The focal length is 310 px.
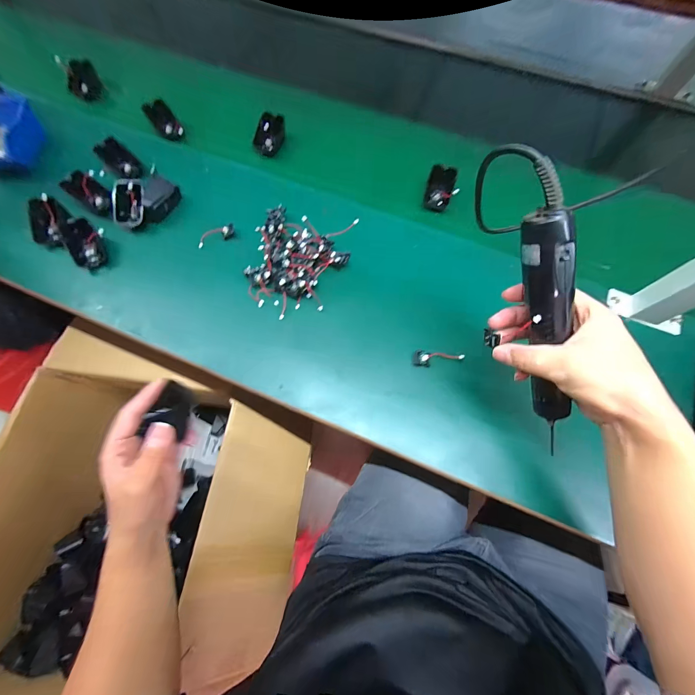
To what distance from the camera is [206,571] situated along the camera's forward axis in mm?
448

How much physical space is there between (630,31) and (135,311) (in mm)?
1152

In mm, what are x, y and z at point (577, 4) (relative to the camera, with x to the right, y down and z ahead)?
(553, -824, 740)

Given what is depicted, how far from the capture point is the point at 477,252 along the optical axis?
0.546 meters

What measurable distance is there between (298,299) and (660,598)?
0.471 m

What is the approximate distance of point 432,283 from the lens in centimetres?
56.2

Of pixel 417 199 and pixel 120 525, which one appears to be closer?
pixel 120 525

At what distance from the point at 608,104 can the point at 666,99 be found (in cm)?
9.8

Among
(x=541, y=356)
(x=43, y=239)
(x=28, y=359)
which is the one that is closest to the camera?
(x=541, y=356)

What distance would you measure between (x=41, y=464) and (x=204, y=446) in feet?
0.976

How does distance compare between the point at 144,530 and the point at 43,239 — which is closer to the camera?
the point at 144,530

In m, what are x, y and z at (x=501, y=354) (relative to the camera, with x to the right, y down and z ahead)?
(0.153, 0.007, 0.305)

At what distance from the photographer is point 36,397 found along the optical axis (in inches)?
20.40

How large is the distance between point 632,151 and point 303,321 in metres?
0.868

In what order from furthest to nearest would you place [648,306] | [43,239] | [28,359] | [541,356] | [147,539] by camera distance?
[28,359] > [43,239] > [648,306] > [147,539] > [541,356]

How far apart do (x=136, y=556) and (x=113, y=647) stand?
7.8 centimetres

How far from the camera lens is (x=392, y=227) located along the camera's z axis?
0.552 m

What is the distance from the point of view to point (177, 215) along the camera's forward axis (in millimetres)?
496

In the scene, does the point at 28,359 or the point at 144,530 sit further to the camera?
the point at 28,359

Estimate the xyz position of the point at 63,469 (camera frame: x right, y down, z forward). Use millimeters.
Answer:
(-523, 225, 567)

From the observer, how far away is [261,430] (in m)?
0.544

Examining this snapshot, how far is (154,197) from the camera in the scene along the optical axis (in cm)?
47.5

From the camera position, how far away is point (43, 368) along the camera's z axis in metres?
0.524
